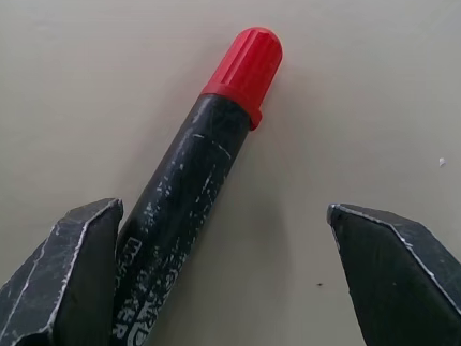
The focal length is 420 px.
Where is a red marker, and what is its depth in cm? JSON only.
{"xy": [188, 180], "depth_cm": 10.7}
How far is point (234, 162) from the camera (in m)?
0.126
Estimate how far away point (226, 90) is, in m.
0.118
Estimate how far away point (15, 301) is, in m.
0.062
